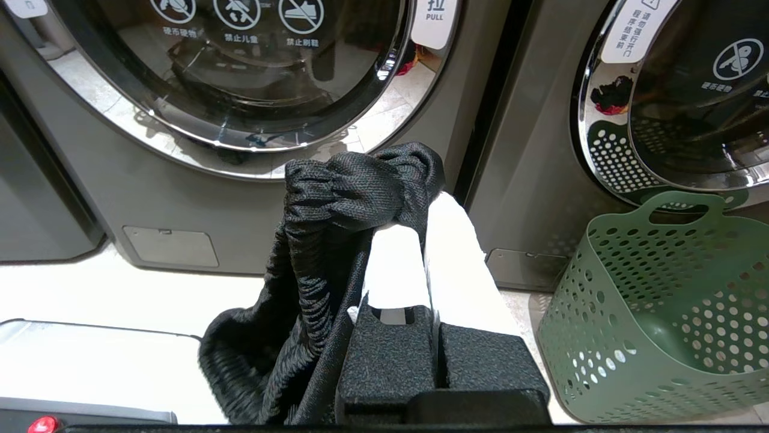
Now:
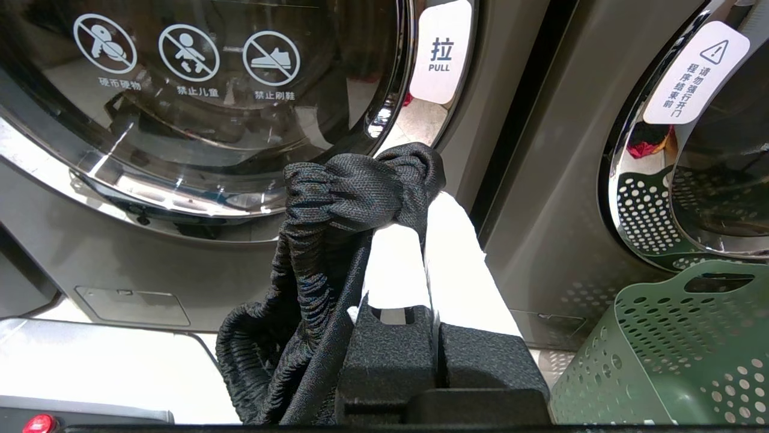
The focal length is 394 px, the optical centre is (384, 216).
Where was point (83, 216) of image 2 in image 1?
[140, 154]
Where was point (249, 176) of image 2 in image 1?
[278, 117]
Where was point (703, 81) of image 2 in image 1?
[645, 24]
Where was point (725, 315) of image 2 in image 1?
[689, 249]
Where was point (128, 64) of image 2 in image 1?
[188, 14]
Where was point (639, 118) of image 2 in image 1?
[598, 58]
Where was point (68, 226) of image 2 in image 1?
[125, 164]
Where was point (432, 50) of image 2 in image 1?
[429, 2]
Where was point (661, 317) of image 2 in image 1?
[632, 250]
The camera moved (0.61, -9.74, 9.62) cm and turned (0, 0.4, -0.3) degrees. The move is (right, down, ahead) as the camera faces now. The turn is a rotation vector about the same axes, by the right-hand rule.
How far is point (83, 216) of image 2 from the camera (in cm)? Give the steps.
Same point in image 1: (140, 154)
Lens distortion: small
With the camera's turn undone = (140, 154) rotated by (0, -0.4, 0.3) degrees = (137, 152)
Parallax in y = 152 - 216 = -64 px
Pixels from centre = 152 - 216 = -64 px
Depth = (focal length · move down - pixels from centre · move ahead) / parallax = (394 · (-9.74) - (-64) · 9.62) / (-64) = (-3837.56 - (-615.68)) / (-64) = -3221.88 / (-64) = 50.3 cm
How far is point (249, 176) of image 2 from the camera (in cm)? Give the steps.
Same point in image 1: (278, 117)
Lens distortion: small
With the camera's turn undone = (278, 117) rotated by (0, -0.4, 0.3) degrees = (276, 116)
Parallax in y = 116 - 176 = -60 px
Pixels from centre = 116 - 216 = -100 px
Depth = (focal length · move down - pixels from centre · move ahead) / parallax = (394 · (-9.74) - (-100) · 9.62) / (-60) = (-3837.56 - (-962)) / (-60) = -2875.56 / (-60) = 47.9 cm
